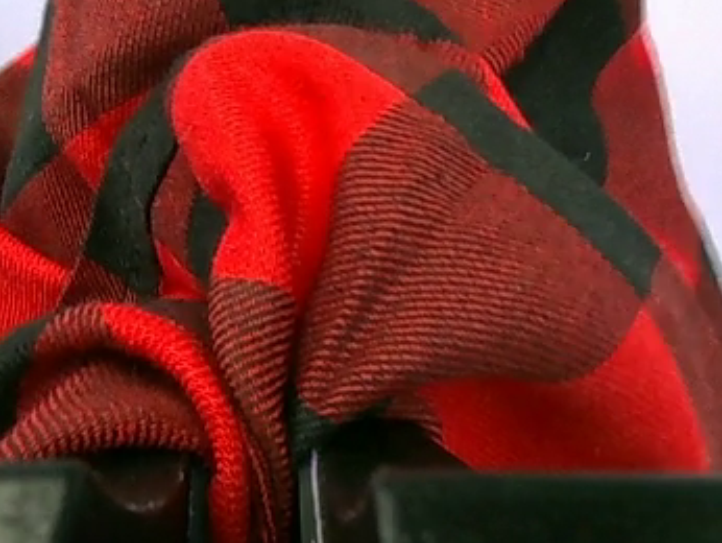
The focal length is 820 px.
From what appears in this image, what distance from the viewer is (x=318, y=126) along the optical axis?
3.69 inches

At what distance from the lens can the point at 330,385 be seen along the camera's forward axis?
8.8cm

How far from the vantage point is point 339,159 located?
0.09 metres

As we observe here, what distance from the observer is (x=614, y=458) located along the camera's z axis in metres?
0.10

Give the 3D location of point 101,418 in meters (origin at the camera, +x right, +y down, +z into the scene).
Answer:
(-0.026, 0.015, 0.080)

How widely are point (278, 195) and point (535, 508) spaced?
5.7 cm

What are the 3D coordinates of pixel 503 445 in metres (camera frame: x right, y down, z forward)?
(0.017, 0.021, 0.100)

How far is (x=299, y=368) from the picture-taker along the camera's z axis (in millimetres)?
88

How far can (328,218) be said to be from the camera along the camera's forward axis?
0.09 m

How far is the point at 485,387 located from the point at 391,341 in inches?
0.53

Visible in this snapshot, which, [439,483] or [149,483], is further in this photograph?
[149,483]

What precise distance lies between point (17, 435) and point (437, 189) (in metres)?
0.05

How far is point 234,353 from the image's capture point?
84mm

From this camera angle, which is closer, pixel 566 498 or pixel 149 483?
pixel 566 498

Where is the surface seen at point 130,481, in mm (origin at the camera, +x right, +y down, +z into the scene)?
(-20, 18, 71)

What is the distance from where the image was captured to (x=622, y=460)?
10.3 cm

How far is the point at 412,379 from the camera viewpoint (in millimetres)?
90

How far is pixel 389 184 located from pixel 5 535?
0.195 ft

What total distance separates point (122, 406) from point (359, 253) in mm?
29
